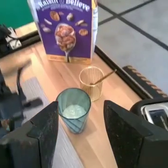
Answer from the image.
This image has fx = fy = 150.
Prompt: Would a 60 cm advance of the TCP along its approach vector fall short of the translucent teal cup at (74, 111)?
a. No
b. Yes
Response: a

